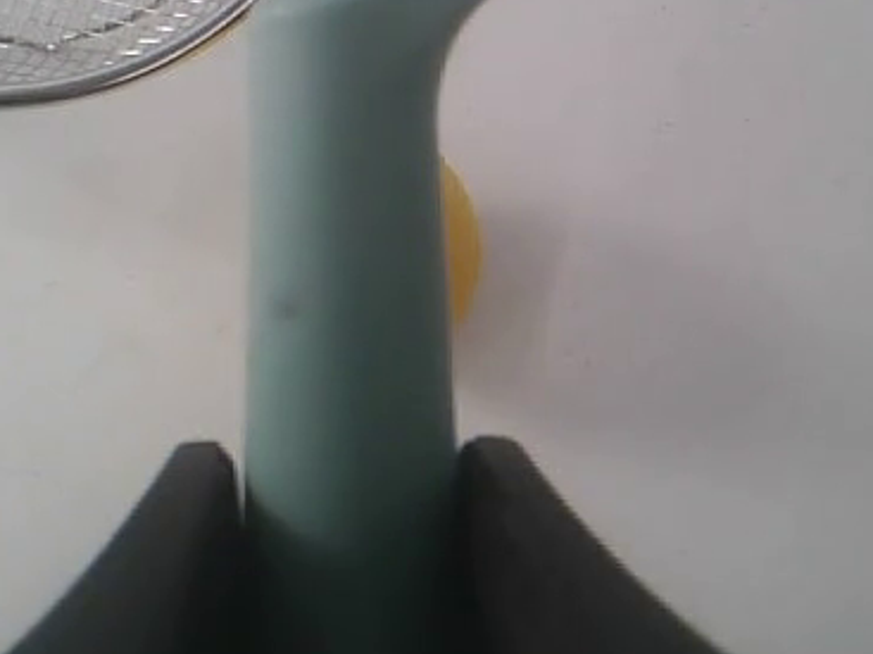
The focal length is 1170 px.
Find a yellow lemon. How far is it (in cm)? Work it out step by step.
Pixel: (465, 246)
Endpoints: (458, 176), (468, 308)
Apparent size = √((468 − 458)² + (308 − 176)²) = 132 px
Actual size ≈ 3.9 cm
Depth = focal length × actual size ÷ apparent size = 1170 × 3.9 ÷ 132 = 34.6 cm
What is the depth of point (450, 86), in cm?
37.7
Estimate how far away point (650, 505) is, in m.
0.34
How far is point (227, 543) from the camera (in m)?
0.10
